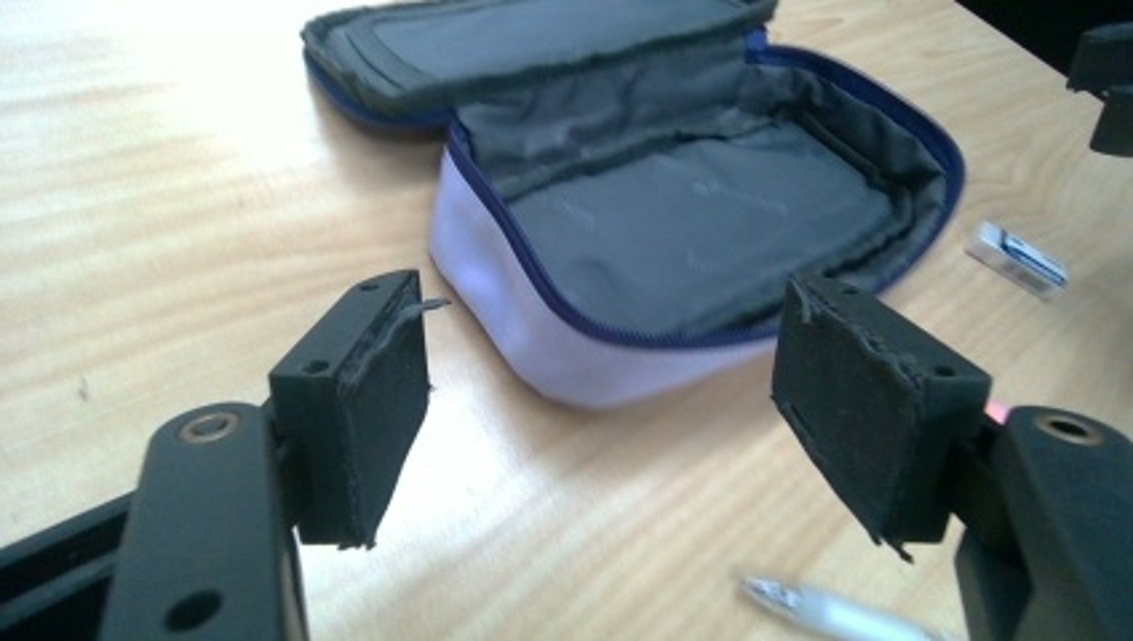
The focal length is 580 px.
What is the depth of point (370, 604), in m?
0.15
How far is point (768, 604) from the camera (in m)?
0.17
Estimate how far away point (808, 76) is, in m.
0.28
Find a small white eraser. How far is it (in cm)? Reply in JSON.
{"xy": [1022, 257], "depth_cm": 27.8}
